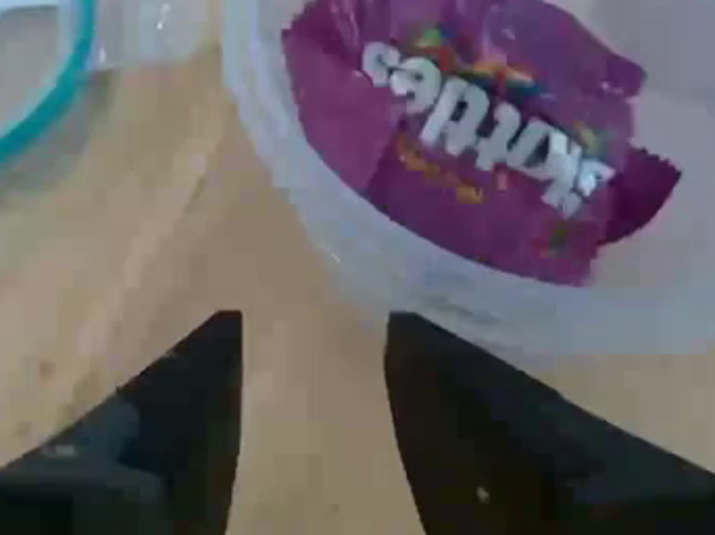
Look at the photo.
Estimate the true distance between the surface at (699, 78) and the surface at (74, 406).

Roughly 18.8 cm

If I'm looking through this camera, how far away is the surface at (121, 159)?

Roughly 17.9 cm

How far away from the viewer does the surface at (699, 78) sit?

Roughly 20.0 cm

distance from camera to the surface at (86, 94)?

Roughly 18.6 cm

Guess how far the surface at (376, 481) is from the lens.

Roughly 15.4 cm

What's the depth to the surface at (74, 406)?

Roughly 15.4 cm

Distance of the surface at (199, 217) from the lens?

Roughly 17.4 cm

